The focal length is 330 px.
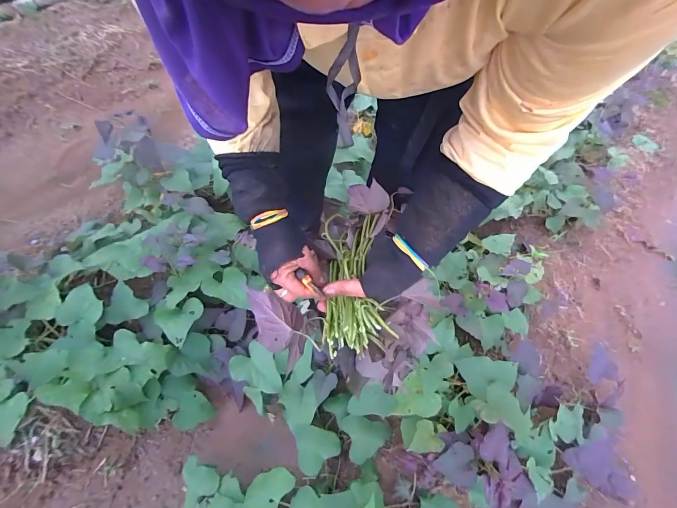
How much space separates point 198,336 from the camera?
2.575ft

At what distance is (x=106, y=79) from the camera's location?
1.697 m

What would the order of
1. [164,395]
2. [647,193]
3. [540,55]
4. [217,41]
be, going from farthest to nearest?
[647,193], [164,395], [540,55], [217,41]

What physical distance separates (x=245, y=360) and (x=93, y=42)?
6.529 ft

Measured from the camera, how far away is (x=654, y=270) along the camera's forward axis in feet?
3.635

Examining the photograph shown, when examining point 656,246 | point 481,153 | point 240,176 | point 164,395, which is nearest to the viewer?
point 481,153

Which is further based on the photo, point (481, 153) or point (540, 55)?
point (481, 153)

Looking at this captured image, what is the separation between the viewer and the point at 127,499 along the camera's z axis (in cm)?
71.3

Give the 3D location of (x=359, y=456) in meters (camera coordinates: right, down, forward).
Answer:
(0.046, 0.418, 0.658)

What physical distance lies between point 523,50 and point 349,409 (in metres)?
0.675

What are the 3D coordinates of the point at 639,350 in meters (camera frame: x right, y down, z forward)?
(0.904, 0.291, 0.925)

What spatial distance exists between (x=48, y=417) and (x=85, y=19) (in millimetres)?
2223

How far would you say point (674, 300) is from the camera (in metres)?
1.050

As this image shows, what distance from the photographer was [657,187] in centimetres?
133.9

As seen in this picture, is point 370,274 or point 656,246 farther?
point 656,246

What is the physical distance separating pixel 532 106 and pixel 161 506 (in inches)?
38.28

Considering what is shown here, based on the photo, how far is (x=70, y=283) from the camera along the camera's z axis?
907 mm

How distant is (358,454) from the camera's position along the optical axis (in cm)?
66.0

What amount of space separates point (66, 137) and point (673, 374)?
92.52 inches

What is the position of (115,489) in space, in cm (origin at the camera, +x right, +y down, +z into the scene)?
(-47.8, 51.0, 71.6)

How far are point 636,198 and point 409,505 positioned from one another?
4.678 feet

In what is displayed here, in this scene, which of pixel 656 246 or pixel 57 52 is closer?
pixel 656 246

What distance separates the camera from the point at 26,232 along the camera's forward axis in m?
1.099
